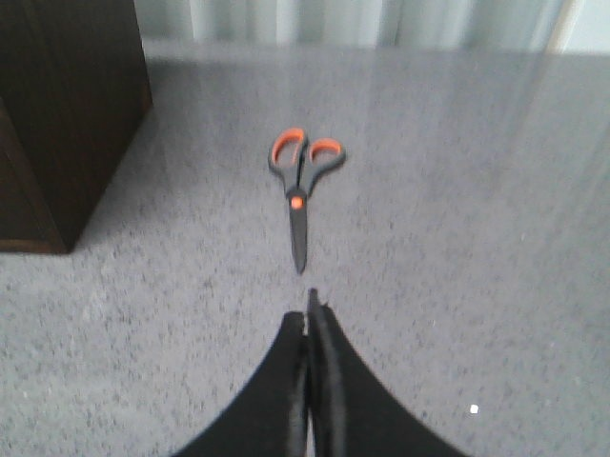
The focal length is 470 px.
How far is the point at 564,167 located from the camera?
1.630 feet

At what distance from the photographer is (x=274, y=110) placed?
1.829ft

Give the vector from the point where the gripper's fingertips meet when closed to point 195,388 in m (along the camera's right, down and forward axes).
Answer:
(-0.070, 0.076, 0.180)

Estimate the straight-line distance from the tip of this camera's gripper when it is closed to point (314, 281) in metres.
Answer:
0.250

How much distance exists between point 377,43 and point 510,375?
21.68 inches

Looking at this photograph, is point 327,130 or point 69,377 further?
point 327,130

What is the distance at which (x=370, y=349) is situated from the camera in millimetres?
323

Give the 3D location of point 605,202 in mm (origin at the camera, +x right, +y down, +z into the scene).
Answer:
(292, -15, 455)

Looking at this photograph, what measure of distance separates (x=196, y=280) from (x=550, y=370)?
10.13 inches

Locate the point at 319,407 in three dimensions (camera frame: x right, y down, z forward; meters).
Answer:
(0.003, 0.034, 0.084)

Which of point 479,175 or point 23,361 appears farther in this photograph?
point 479,175

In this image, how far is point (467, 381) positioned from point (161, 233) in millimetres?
260

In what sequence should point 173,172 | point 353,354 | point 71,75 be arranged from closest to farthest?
point 353,354
point 71,75
point 173,172

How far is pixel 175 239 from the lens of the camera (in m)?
0.392

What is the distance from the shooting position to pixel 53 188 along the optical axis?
1.120ft

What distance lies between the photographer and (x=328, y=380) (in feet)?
0.265

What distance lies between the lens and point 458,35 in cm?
71.9

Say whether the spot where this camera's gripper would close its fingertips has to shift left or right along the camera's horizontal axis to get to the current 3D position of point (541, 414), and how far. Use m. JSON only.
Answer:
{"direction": "right", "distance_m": 0.146}

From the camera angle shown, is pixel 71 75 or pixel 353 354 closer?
pixel 353 354

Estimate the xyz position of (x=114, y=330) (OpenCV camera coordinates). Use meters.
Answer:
(-0.129, 0.078, 0.325)

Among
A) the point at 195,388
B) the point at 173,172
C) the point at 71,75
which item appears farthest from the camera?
the point at 173,172

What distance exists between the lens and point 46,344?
0.315 metres

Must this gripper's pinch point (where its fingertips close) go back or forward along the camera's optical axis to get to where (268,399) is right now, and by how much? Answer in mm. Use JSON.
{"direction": "back", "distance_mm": 41}

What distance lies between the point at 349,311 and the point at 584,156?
34.7cm

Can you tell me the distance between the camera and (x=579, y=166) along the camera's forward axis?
0.500 m

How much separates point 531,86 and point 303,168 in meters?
0.376

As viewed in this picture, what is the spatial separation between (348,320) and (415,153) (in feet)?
0.769
